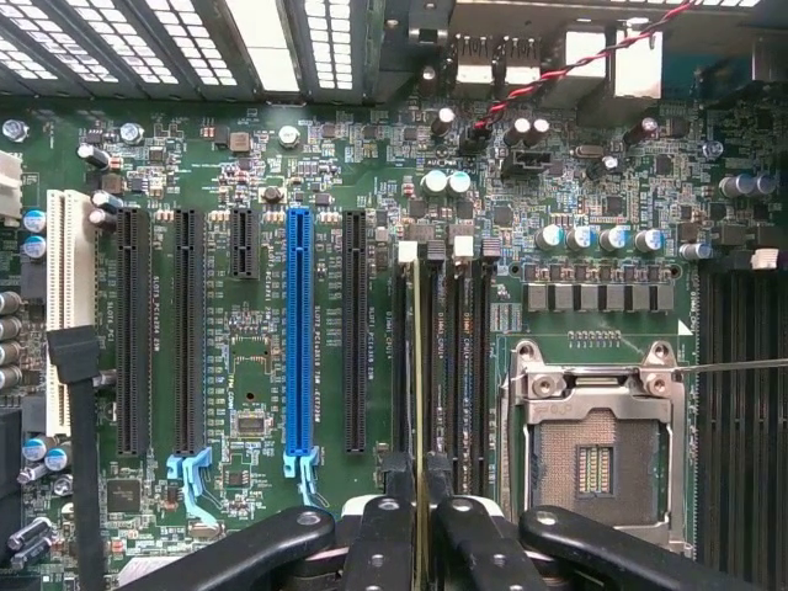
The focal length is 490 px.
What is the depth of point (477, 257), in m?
0.186
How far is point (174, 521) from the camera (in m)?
0.184
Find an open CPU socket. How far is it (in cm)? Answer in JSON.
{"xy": [591, 462], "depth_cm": 19.2}
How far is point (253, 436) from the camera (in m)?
0.186
